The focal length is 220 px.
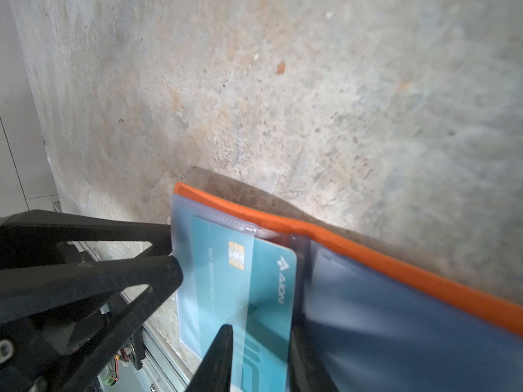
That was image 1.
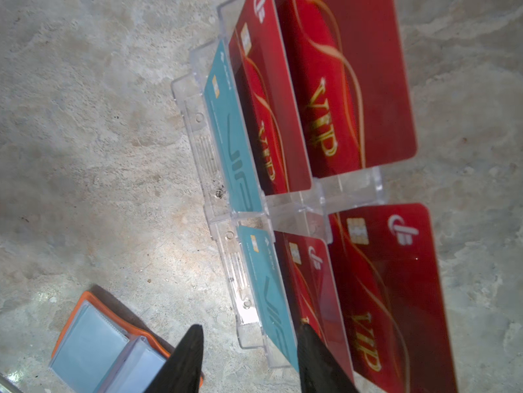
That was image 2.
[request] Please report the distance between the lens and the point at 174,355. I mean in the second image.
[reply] 6.6 centimetres
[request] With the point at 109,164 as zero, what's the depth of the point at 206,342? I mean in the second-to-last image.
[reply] -9.2 centimetres
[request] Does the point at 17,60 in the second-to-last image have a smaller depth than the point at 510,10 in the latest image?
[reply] no
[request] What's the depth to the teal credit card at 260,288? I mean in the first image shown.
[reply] 8.7 centimetres
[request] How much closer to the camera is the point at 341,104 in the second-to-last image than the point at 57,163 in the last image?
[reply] 13.5 centimetres
